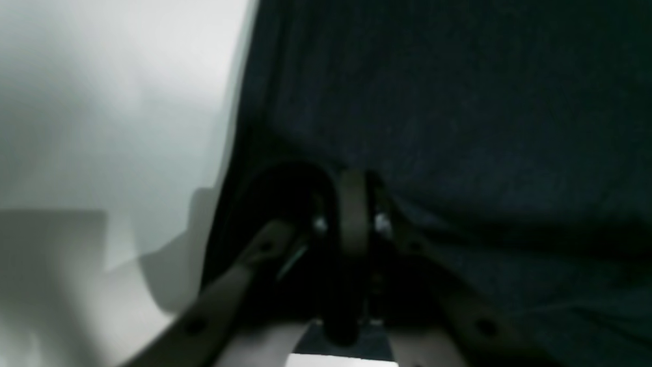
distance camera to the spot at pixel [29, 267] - 14.0 cm
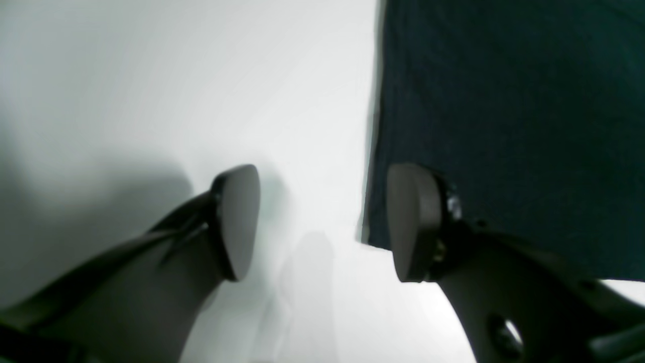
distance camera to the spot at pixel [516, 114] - 20.5 cm
